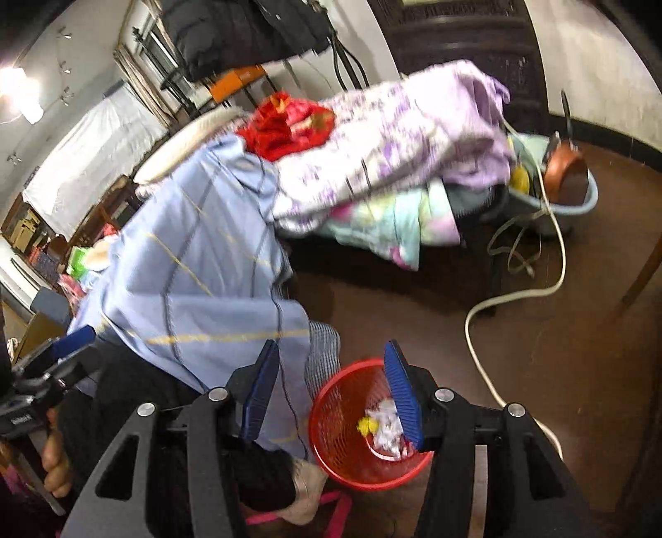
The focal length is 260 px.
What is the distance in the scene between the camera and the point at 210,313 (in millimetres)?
273

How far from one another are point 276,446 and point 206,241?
34.2 cm

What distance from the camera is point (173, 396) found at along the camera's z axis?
218 mm

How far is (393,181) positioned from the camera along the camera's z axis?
365 millimetres

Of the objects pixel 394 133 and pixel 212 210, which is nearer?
pixel 394 133

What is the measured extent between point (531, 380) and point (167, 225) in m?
0.720

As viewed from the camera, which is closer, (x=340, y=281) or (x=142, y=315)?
(x=142, y=315)

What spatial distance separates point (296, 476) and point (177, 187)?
1.919 feet

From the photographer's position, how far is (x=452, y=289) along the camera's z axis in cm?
58.1

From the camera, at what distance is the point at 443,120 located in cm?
26.2

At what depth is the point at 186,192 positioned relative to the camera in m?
0.385

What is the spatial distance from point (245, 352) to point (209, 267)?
0.158 metres

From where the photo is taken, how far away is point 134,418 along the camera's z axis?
0.056 m

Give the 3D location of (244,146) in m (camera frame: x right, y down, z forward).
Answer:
(-0.207, -0.316, 0.515)

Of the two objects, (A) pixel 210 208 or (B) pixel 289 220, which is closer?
(A) pixel 210 208

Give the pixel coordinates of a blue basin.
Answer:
(576, 209)

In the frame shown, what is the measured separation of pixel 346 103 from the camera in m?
0.782

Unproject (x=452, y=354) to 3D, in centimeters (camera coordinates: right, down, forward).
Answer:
(26.4, 16.1, 50.5)
